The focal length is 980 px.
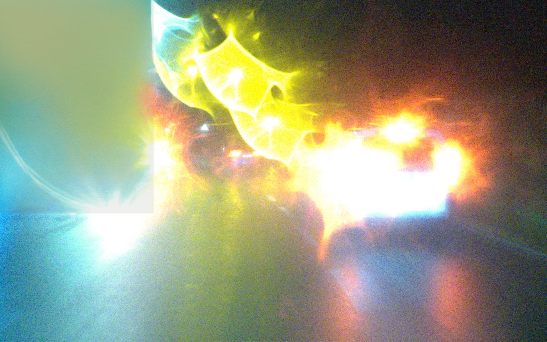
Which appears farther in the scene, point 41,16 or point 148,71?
point 148,71

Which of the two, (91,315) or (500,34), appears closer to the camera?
(91,315)

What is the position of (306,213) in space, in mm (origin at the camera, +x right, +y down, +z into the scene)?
(516, 671, 14469)

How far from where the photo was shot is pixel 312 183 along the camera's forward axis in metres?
14.4

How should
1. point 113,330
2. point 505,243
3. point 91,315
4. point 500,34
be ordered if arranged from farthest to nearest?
point 500,34
point 505,243
point 91,315
point 113,330

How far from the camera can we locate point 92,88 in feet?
176

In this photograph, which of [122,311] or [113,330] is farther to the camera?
[122,311]

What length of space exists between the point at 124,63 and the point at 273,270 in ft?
142

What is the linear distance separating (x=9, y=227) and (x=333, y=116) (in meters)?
10.2

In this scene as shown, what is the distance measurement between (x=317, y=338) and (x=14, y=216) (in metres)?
15.1

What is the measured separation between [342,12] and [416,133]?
49.1m

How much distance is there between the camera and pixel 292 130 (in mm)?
14459

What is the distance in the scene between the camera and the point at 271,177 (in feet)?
163

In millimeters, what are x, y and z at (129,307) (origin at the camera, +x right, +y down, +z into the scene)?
(-1364, 1330, 9367)

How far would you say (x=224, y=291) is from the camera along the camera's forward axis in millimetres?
10536

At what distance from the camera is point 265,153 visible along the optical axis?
163 ft

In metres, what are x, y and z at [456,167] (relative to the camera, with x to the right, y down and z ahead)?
(2.73, -0.01, 14.46)

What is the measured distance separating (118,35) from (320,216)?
4129 cm

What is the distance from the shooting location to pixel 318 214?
14.4 metres

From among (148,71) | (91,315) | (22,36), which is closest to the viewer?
(91,315)

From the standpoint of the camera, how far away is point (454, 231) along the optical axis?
47.5 ft

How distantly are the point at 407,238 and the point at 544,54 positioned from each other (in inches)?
744

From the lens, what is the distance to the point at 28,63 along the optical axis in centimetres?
2163
